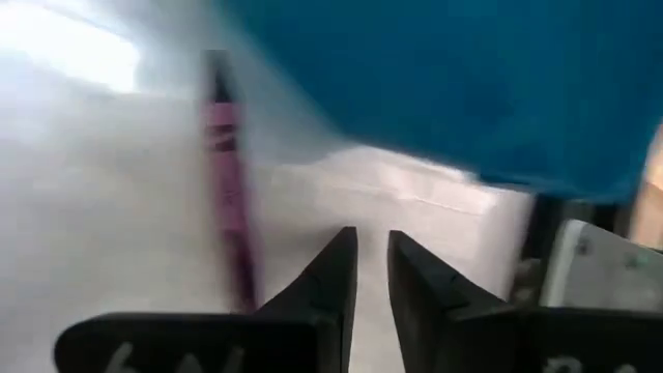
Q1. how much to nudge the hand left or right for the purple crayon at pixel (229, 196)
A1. left: 0.04 m

